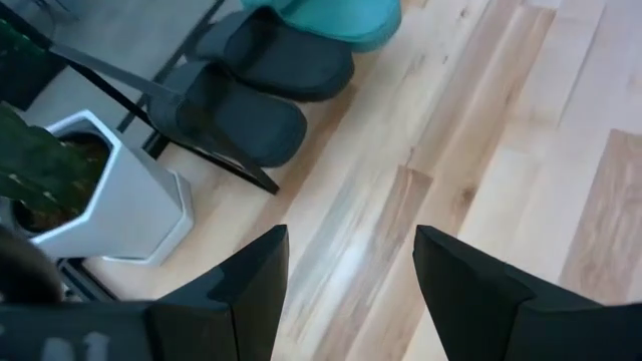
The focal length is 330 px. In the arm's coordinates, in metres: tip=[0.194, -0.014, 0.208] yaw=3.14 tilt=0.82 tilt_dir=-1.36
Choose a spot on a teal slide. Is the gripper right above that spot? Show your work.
Teal slide: at (357, 21)
Spot straight below the gripper: (389, 304)
Gap right in the picture ≈ -0.004 m
Gap up in the picture ≈ 0.295 m
Picture right, in the arm's axes = (cos(yaw), sin(yaw)) = (cos(3.14), sin(3.14)) = (-1.000, 0.002)
Picture up, in the arm's axes = (-sin(yaw), cos(yaw)) = (-0.002, -1.000)
Move = gap right * picture right + gap up * picture up = -0.004 * (-1.000, 0.002) + 0.295 * (-0.002, -1.000) = (0.003, -0.295) m
New position = tip + move = (0.194, -0.014) + (0.003, -0.295) = (0.197, -0.309) m
Distance to move = sqrt(0.003^2 + (-0.295)^2) = 0.295 m
Lined up (within 0.02 m)? 0.295 >= 0.02, so no
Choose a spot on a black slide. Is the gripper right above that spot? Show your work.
Black slide: at (293, 63)
Spot straight below the gripper: (389, 304)
Gap right in the picture ≈ -0.081 m
Gap up in the picture ≈ 0.256 m
Picture right, in the arm's axes = (cos(yaw), sin(yaw)) = (cos(3.14), sin(3.14)) = (-1.000, 0.002)
Picture up, in the arm's axes = (-sin(yaw), cos(yaw)) = (-0.002, -1.000)
Move = gap right * picture right + gap up * picture up = -0.081 * (-1.000, 0.002) + 0.256 * (-0.002, -1.000) = (0.080, -0.256) m
New position = tip + move = (0.194, -0.014) + (0.080, -0.256) = (0.274, -0.270) m
Distance to move = sqrt(0.080^2 + (-0.256)^2) = 0.268 m
Lined up (within 0.02 m)? 0.268 >= 0.02, so no
